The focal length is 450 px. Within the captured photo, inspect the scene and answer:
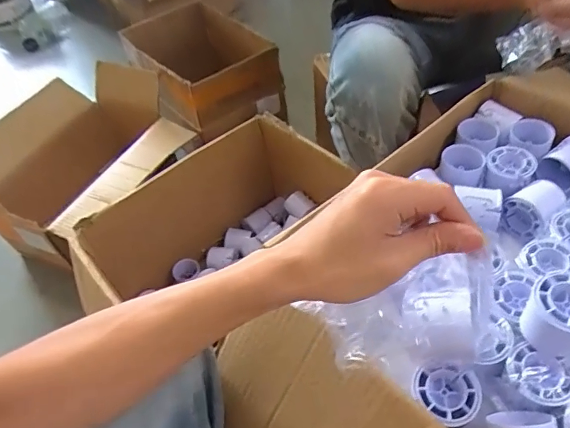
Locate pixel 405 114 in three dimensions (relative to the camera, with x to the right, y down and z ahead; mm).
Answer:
(169, -139, 615)

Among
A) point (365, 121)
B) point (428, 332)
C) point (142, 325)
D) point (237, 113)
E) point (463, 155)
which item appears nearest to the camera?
point (142, 325)

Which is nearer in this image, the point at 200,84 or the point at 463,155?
the point at 463,155

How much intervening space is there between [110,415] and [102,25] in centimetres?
180.6

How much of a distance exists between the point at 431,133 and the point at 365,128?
9.9cm

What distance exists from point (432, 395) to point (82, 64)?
1808 mm

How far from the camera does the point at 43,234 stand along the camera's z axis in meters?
0.904

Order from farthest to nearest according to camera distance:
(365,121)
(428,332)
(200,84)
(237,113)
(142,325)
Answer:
(237,113), (200,84), (365,121), (428,332), (142,325)

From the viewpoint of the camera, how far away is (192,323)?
29.2 cm

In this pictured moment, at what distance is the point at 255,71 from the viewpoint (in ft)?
3.452

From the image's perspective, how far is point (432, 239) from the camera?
0.867ft

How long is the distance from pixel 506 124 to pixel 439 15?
0.320m

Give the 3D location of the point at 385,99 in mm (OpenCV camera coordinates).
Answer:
(138, -157, 602)

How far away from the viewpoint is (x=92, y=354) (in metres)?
0.302

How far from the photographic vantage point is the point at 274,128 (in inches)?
31.85

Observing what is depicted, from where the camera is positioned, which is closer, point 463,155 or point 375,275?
point 375,275

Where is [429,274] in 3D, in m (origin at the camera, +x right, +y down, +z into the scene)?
(0.143, 0.060, 0.432)

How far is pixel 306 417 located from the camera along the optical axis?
405 mm

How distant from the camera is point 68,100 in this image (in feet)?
3.956

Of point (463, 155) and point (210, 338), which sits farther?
point (463, 155)

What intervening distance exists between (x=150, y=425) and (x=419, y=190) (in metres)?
0.279

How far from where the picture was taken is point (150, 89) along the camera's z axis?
43.88 inches

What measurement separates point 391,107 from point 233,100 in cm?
52.5
